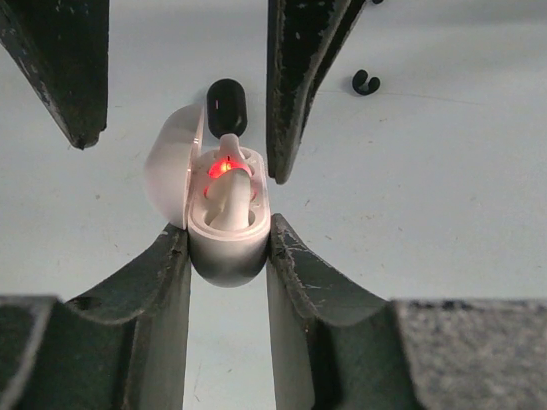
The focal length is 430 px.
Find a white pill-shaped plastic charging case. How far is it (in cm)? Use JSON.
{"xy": [207, 189], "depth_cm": 12.7}
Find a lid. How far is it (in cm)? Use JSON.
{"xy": [168, 164], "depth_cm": 12.7}
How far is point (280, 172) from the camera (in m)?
0.12
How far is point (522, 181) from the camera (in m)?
0.37
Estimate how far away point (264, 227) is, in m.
0.12
